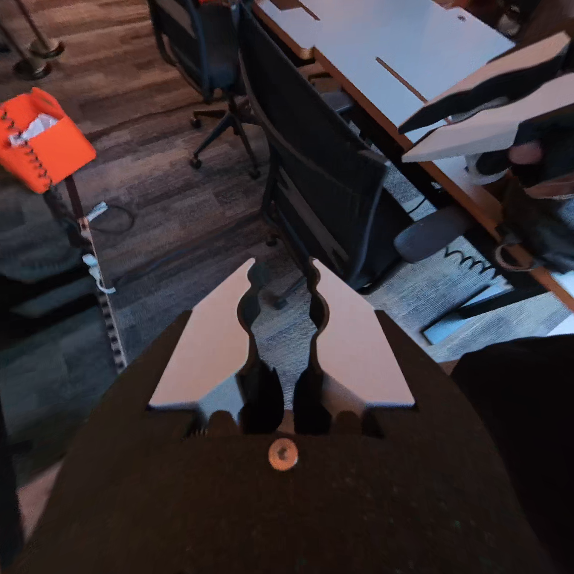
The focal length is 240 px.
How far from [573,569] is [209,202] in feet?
5.410

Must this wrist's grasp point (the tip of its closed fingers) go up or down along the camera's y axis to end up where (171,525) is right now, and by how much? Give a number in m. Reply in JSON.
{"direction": "down", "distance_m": 0.055}

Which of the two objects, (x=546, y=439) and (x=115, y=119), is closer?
(x=546, y=439)

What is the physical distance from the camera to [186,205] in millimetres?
1473

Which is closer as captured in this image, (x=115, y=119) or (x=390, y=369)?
(x=390, y=369)

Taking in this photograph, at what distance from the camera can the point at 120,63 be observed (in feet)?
6.420

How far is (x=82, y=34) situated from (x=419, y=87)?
2.954m

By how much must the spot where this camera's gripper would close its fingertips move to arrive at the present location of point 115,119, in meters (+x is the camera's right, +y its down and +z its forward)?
(-1.219, -1.179, 1.560)

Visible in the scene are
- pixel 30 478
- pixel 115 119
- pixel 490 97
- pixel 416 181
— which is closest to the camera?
pixel 490 97

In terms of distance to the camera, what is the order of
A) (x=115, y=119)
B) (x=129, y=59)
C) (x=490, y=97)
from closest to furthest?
(x=490, y=97)
(x=115, y=119)
(x=129, y=59)

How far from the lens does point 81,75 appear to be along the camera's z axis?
1872 millimetres

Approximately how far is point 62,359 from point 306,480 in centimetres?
151.7

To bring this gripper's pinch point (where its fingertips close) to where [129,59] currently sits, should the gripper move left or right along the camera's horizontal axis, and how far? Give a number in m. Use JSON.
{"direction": "left", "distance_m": 1.293}

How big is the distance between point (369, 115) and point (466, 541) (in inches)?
40.25

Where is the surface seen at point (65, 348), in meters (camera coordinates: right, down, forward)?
(-1.038, 0.288, 1.130)

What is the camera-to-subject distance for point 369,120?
82.6cm

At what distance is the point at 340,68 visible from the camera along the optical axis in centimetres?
82.5

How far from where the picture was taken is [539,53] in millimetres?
156

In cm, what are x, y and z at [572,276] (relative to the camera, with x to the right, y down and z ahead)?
(66.6, -2.3, 56.2)

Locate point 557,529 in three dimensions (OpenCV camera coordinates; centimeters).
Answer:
(19.0, 17.0, 16.9)

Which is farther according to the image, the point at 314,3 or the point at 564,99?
the point at 314,3

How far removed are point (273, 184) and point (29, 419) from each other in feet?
4.599

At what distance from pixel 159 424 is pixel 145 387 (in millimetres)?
13

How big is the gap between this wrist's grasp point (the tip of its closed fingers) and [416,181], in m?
0.834

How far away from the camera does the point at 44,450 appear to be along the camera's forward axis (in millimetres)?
980

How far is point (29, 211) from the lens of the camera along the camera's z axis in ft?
4.571

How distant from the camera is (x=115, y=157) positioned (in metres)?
1.582
